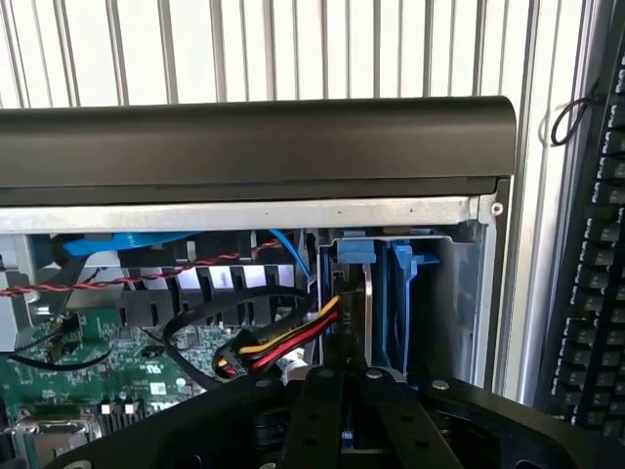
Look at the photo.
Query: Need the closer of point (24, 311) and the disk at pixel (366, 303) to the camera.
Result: It's the disk at pixel (366, 303).
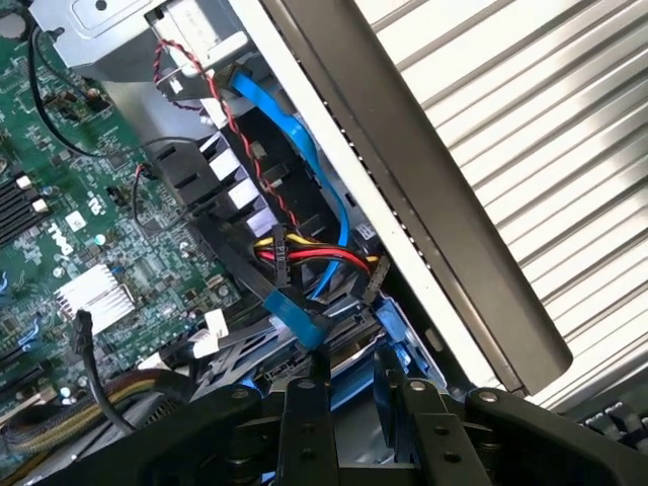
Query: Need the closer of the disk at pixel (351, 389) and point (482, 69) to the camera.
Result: It's the disk at pixel (351, 389).
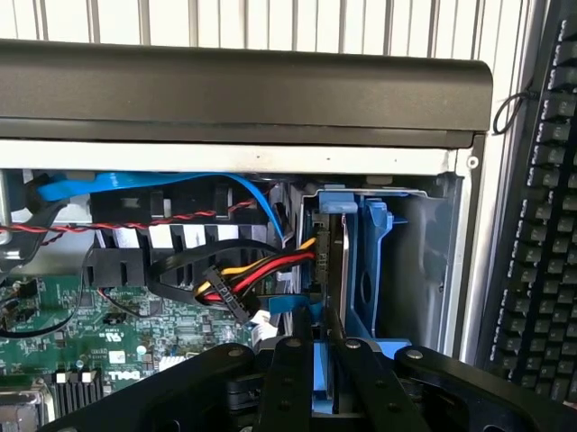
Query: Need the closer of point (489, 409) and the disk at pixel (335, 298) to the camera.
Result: It's point (489, 409).
